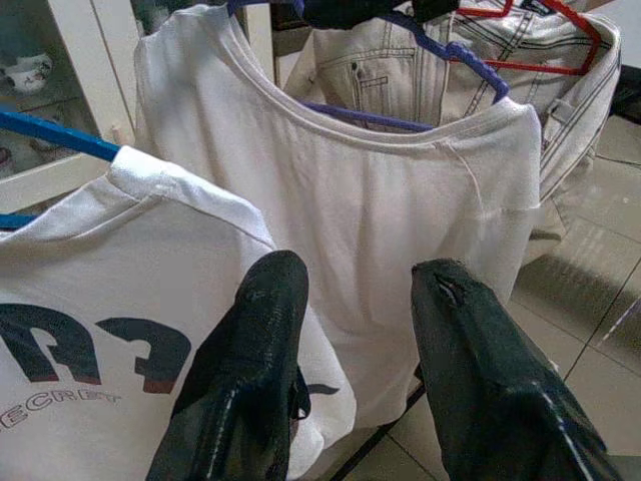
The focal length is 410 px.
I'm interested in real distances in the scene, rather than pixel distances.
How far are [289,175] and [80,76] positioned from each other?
522 millimetres

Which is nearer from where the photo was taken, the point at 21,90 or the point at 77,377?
the point at 77,377

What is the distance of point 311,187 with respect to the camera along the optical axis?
376mm

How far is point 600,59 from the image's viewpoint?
0.414m

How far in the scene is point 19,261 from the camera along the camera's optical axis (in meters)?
0.206

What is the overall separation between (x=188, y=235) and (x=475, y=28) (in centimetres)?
41.7

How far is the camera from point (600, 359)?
3.176 ft

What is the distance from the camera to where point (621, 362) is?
967 mm

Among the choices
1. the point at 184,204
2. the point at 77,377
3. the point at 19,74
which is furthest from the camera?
the point at 19,74

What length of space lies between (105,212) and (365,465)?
82.0 cm

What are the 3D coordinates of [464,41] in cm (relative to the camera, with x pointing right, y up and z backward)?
(16.3, 22.7, -46.2)

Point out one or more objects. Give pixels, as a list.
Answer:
- red hanger (541,34)

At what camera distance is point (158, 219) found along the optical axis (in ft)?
0.634

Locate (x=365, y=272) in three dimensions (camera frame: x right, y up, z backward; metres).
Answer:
(0.044, -0.032, -0.415)

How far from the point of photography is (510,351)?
6.3 cm

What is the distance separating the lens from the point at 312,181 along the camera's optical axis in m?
0.372

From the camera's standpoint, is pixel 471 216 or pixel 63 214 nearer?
pixel 63 214

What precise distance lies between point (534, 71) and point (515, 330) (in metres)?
0.492
